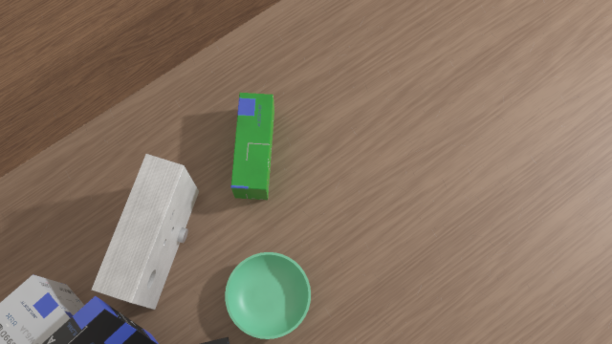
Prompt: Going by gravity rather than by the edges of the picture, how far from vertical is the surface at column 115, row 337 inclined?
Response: 22 degrees.

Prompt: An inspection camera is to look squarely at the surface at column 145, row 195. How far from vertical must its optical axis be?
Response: 0 degrees.

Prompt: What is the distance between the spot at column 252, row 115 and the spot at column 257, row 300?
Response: 0.225 m.

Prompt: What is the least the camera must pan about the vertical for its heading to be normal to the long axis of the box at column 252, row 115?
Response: 87 degrees.

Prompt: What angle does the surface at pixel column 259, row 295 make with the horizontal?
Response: 0 degrees.

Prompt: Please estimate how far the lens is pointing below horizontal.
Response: 74 degrees.

